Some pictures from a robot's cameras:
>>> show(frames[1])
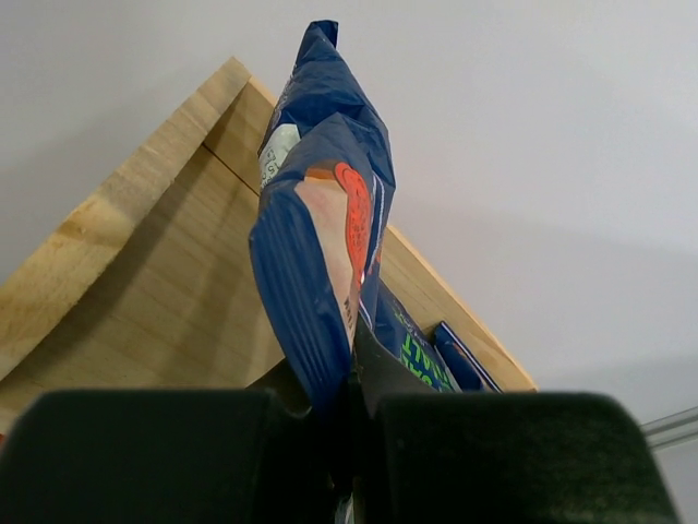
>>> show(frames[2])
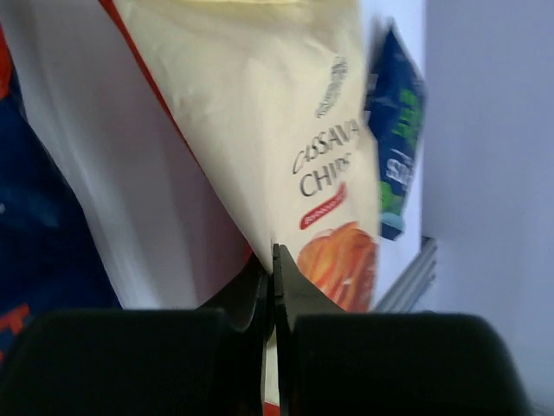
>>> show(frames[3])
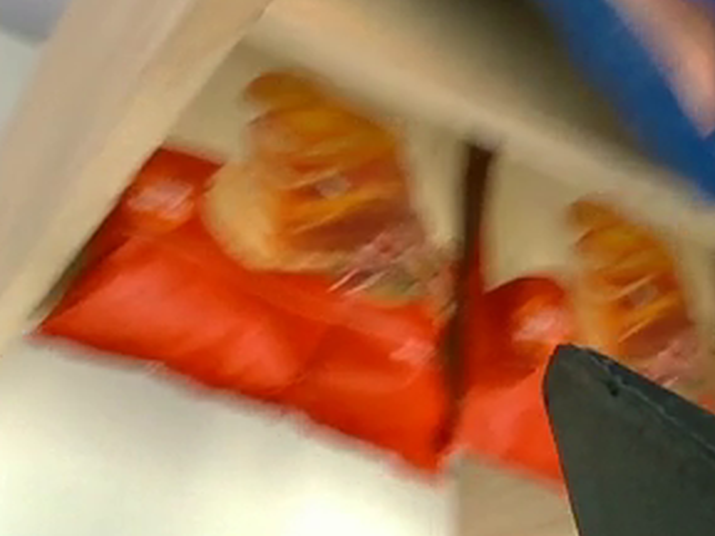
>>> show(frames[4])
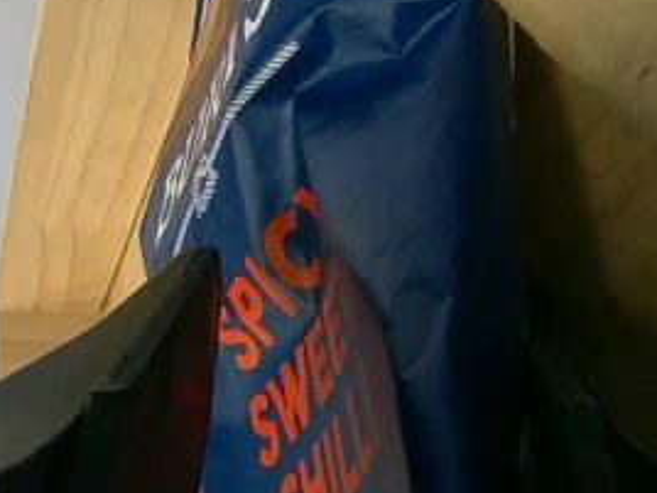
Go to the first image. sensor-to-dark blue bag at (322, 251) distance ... 7.8 cm.
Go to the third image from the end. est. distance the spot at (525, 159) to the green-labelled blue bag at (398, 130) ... 25.9 cm.
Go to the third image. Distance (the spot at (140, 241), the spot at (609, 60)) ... 20.5 cm.
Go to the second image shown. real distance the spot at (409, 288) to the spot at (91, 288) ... 47.6 cm.
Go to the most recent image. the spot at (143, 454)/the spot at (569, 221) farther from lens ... The spot at (569, 221).
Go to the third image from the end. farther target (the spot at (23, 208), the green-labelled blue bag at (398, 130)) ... The green-labelled blue bag at (398, 130).
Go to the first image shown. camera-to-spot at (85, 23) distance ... 33.3 cm.
